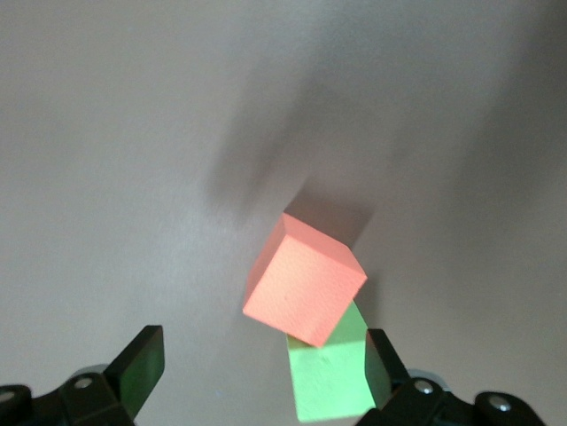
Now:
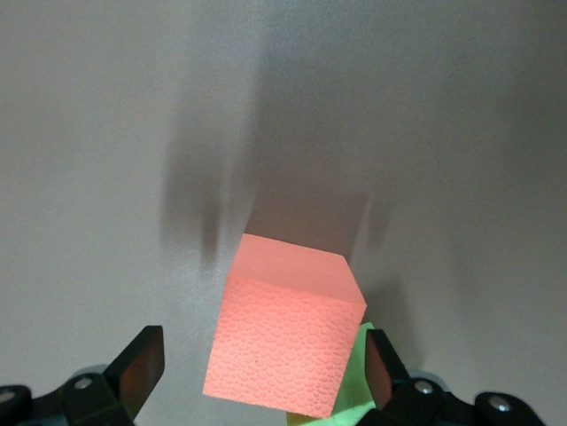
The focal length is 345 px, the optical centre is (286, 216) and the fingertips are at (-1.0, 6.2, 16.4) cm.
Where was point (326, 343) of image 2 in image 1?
[334, 296]
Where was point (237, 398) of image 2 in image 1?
[265, 320]
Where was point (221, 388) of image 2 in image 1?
[256, 311]
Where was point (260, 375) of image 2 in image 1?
[285, 308]
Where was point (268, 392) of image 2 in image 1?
[286, 321]
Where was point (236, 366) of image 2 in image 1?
[271, 297]
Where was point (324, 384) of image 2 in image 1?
[324, 323]
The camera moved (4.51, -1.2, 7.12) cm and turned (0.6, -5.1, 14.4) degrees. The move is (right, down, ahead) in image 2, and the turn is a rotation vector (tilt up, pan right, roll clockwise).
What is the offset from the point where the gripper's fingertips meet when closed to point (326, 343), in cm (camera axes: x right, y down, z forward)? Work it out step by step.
In image 1: (334, 296)
Lens distortion: small
Corrected for the turn = (334, 296) rotated by (-0.6, 5.1, -14.4) degrees = (385, 283)
Shift in y = 283 − 343 = -60 px
Pixels from centre = 283 − 216 = 67 px
Depth = (focal length × move down − pixels from centre × move ahead) / shift = (345 × (-1.2) − 67 × 7.12) / (-60) = (-414 − 477.04) / (-60) = -891.04 / (-60) = 14.9 cm
Right of the camera = (x − centre x) × depth / focal length = (326 − 286) × 14.9 / 345 = 1.7 cm
Down from the camera = (y − centre y) × depth / focal length = (343 − 216) × 14.9 / 345 = 5.5 cm
Offset = (right, down, depth) − fingertips = (1.7, 5.5, 14.9) − (-1.0, 6.2, 16.4) = (2.7, -0.7, -1.5) cm
Between the fingers? maybe
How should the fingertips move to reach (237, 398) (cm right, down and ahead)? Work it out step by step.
In image 1: (265, 320)
Lens distortion: small
Corrected for the turn = (265, 320) rotated by (-0.6, 5.1, -14.4) degrees = (323, 322)
Shift in x = 323 − 237 = 86 px
Pixels from centre = 323 − 286 = 37 px
Depth = (focal length × move right − pixels from centre × move ahead) / shift = (345 × 4.51 − 37 × 7.12) / 86 = (1555.95 − 263.44) / 86 = 1292.51 / 86 = 15.0 cm
Right of the camera = (x − centre x) × depth / focal length = (237 − 286) × 15.0 / 345 = -2.1 cm
Down from the camera = (y − centre y) × depth / focal length = (398 − 216) × 15.0 / 345 = 7.9 cm
Offset = (right, down, depth) − fingertips = (-2.1, 7.9, 15.0) − (-1.0, 6.2, 16.4) = (-1.1, 1.7, -1.4) cm
Between the fingers? maybe
